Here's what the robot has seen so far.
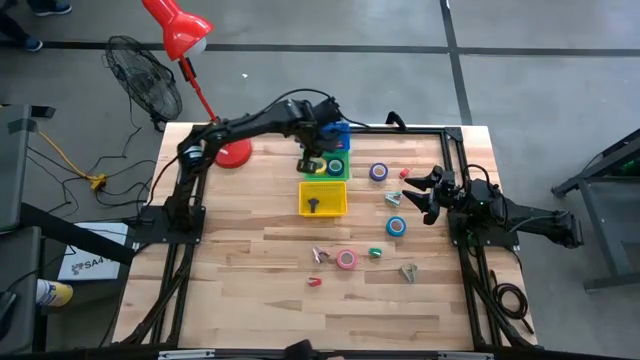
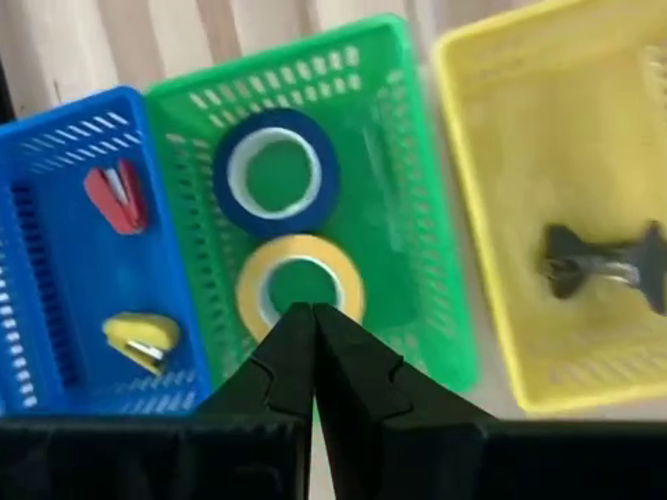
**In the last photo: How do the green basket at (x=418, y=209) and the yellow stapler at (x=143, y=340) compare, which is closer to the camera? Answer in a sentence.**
The nearer one is the green basket.

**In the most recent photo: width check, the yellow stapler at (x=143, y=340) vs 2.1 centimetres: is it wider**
Yes

